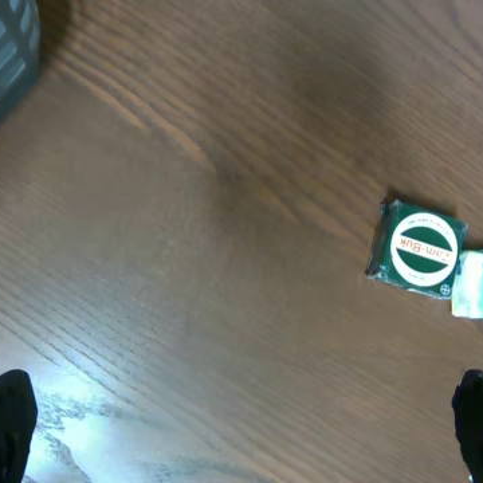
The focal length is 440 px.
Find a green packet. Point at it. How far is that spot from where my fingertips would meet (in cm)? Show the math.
Where the fingertips would meet: at (236, 397), depth ~ 9.5 cm
Green packet: at (417, 242), depth ~ 33.1 cm
Ahead = object depth - fingertip depth = 33.1 - 9.5 = 23.6 cm
Right of the fingertips ~ 13.5 cm
Down from the fingertips ~ -3.4 cm
Total distance = sqrt(ahead**2 + right**2 + down**2) = sqrt(23.6**2 + 13.5**2 + (-3.4)**2) = 27.4 cm
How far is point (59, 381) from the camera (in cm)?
30.9
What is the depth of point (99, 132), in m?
0.327
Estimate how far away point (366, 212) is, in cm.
35.4
